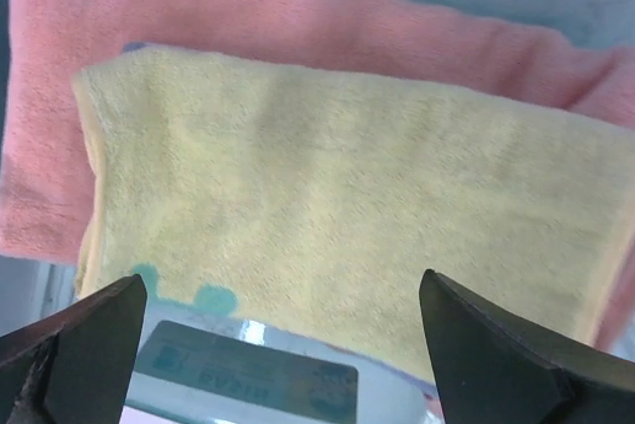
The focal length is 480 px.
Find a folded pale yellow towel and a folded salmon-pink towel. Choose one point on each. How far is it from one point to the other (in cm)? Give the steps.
Folded pale yellow towel: at (365, 209), depth ≈ 21.6 cm
Folded salmon-pink towel: at (254, 14), depth ≈ 24.0 cm
Difference in the image plane ≈ 11.1 cm
Depth difference = 24.0 - 21.6 = 2.4 cm
Total distance = √(difference in the image plane² + depth difference²) = √(11.1² + 2.4²) = 11.4 cm
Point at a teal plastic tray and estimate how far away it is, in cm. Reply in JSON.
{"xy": [292, 419], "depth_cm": 24.5}
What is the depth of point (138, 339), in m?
0.143
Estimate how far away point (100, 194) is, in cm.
21.5
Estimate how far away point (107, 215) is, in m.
0.221
